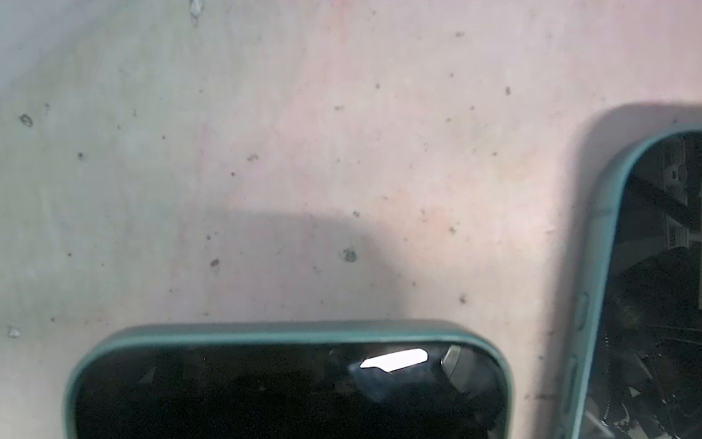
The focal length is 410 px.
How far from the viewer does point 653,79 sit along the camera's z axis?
10.1cm

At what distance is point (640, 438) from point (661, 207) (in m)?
0.042

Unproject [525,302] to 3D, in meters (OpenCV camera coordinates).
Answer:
(0.037, 0.018, 0.095)

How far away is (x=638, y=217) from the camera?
0.089 m

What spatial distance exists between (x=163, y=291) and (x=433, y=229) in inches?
2.50

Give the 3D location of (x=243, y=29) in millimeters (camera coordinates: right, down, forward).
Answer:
(-25, -38, 99)

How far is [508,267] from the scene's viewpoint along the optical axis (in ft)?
0.314

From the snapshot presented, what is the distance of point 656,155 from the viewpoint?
0.294 ft

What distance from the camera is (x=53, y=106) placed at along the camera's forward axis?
0.314 ft

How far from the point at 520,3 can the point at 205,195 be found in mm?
76

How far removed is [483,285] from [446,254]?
1.0 centimetres

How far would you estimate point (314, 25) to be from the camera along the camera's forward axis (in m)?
0.100

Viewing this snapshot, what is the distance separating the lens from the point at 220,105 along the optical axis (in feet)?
0.319

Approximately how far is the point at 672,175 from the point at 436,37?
0.168 feet

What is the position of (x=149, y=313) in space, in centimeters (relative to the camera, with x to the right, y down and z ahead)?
(-4.9, 2.1, 9.2)

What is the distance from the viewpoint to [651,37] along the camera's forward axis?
102 millimetres

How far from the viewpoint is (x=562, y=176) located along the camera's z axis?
3.86 inches

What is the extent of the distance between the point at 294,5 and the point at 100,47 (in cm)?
4.5
